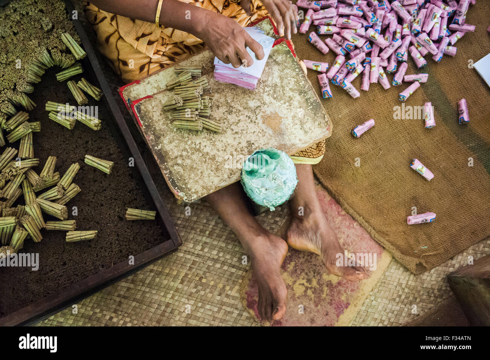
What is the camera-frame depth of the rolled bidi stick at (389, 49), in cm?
237.7
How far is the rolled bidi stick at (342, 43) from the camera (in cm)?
241.2
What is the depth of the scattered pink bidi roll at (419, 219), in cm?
221.3
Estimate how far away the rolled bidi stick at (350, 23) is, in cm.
240.0
